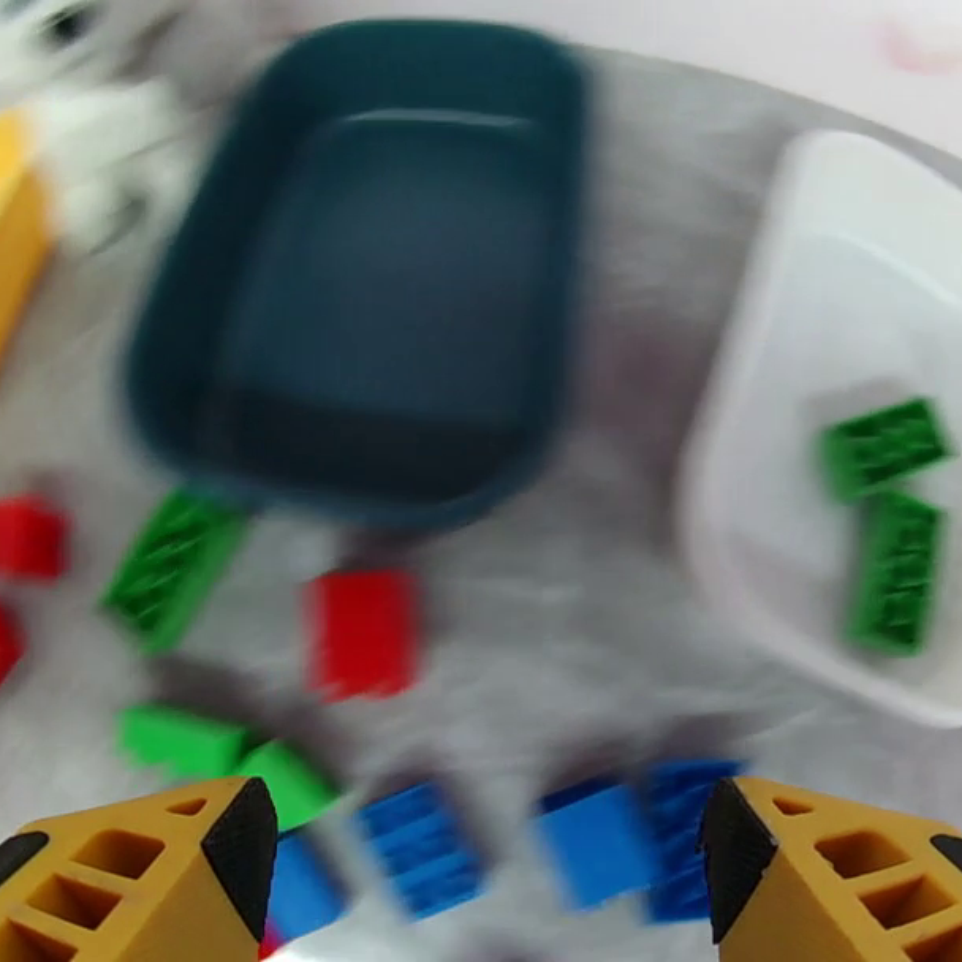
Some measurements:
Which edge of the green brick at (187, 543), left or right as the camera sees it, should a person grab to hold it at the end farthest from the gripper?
left

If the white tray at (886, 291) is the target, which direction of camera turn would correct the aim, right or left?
right

